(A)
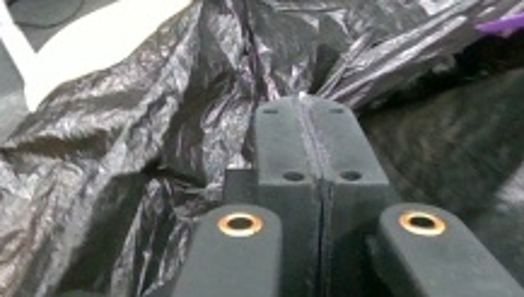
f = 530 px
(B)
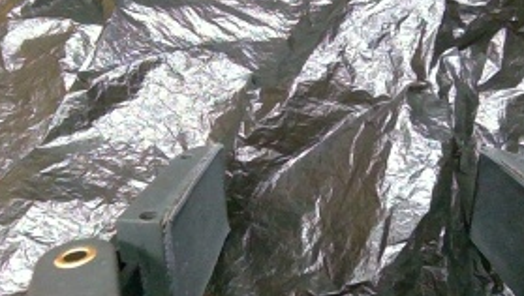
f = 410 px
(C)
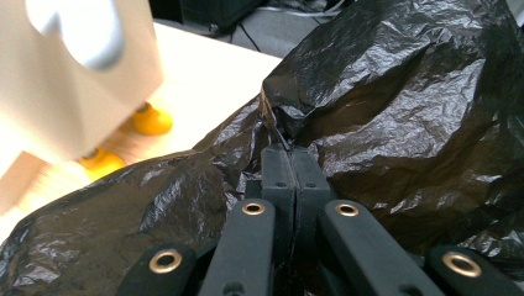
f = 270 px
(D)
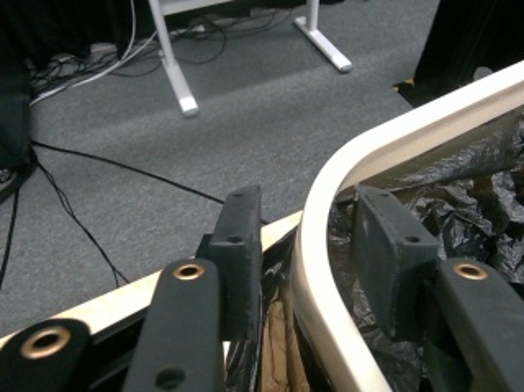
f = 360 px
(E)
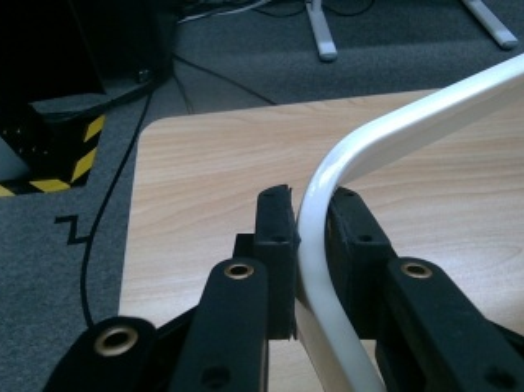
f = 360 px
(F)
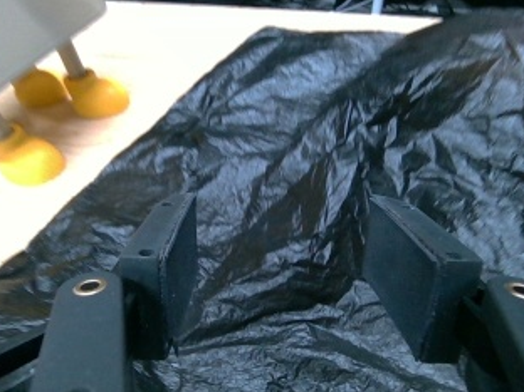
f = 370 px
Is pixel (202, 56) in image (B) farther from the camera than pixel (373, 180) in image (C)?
yes

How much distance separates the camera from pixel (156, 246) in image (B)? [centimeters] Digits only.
6.6

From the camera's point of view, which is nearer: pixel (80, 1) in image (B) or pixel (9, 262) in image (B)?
pixel (9, 262) in image (B)

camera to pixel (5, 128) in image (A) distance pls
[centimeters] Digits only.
142.8

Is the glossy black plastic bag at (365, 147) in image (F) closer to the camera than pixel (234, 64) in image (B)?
no

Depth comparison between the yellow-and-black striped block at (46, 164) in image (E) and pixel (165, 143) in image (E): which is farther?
yellow-and-black striped block at (46, 164) in image (E)

